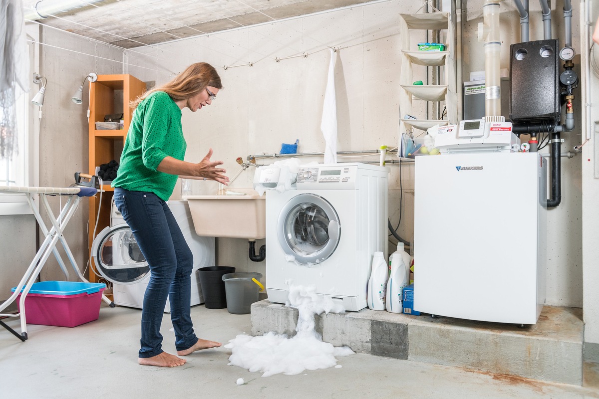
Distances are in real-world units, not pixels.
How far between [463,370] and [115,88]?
3.86m

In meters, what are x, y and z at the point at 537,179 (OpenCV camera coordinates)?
(1.10, -0.09, 2.13)

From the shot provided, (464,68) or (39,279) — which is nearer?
(464,68)

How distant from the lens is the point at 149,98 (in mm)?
2100

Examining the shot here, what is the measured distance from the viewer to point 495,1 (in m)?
2.51

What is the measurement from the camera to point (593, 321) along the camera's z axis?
7.61 ft

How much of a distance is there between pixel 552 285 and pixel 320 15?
2.55 metres

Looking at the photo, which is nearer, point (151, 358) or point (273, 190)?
point (151, 358)

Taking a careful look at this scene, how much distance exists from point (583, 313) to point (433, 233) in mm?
880

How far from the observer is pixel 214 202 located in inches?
132

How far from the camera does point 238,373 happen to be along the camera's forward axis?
2.14 meters

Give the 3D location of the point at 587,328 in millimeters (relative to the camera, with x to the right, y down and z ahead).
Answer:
(1470, 661, 2336)

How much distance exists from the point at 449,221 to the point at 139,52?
356 cm

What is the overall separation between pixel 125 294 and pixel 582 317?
3.07 m

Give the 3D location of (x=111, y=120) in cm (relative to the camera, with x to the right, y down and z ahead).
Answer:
(-169, -71, 412)

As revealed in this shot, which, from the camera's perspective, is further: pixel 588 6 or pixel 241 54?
pixel 241 54

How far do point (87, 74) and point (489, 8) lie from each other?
3.46 meters

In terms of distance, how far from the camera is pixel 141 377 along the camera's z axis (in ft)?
6.84

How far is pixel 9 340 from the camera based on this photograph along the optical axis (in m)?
2.69

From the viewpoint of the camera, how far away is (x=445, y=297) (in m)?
2.29

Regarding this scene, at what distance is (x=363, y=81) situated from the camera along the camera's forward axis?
3.44 m

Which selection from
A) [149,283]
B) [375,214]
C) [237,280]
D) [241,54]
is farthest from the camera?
[241,54]

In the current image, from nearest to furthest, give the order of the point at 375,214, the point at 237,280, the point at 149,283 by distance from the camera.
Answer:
the point at 149,283, the point at 375,214, the point at 237,280
